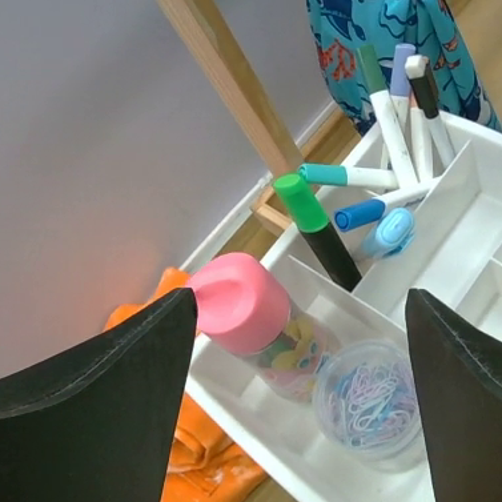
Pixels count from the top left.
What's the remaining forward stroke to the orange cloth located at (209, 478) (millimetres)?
About 62 mm
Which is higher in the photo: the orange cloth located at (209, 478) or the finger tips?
The finger tips
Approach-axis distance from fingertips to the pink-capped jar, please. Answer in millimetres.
About 40 mm
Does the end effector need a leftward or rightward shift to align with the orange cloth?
Left
